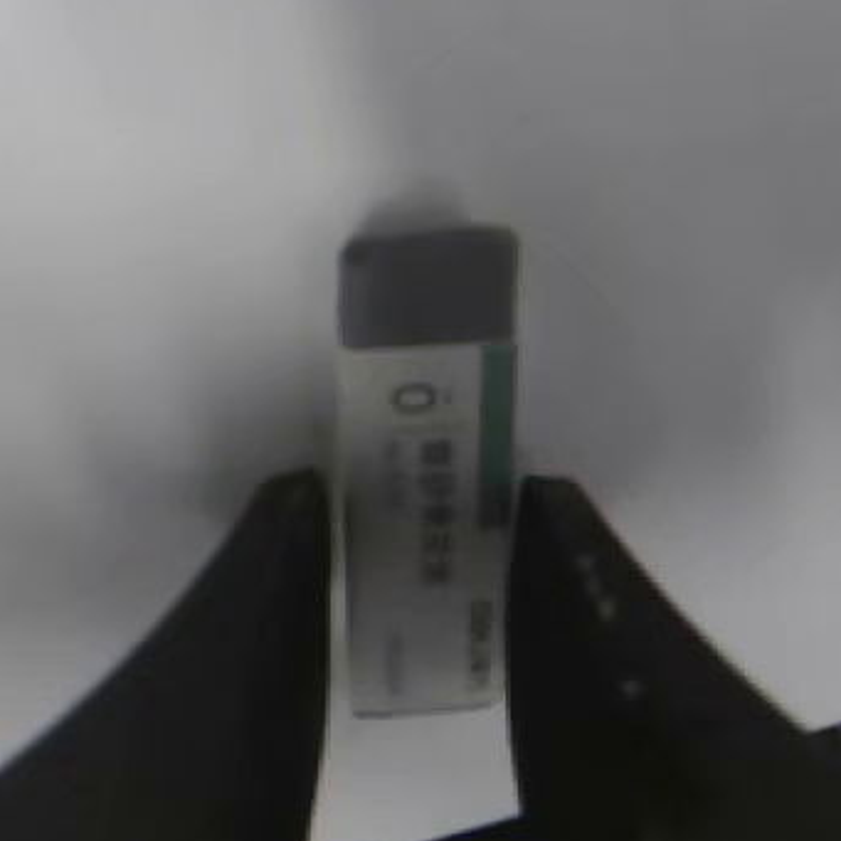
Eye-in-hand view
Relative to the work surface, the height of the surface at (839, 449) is 0.0 in.
